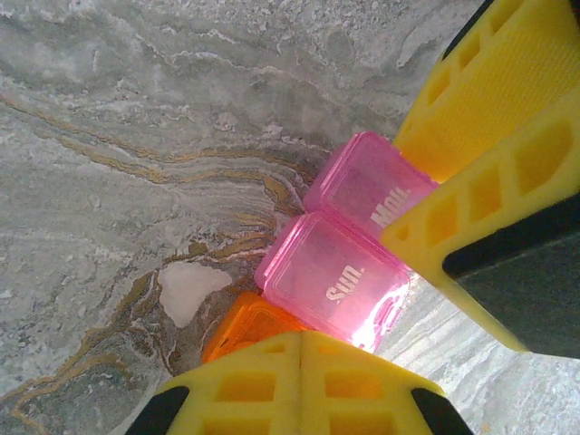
the surface at (401, 229) depth value - 9 cm
lens-to-marble located at (186, 290) distance - 11 cm
the surface at (514, 53) z distance from camera - 8 cm
the surface at (14, 385)-the surface at (285, 379) closer to camera - the surface at (285, 379)
est. distance the marble located at (186, 290) to the surface at (514, 53) - 11 cm
depth reading for the surface at (282, 286) - 9 cm
depth of the surface at (40, 79) - 10 cm
estimated depth of the surface at (309, 291) - 10 cm
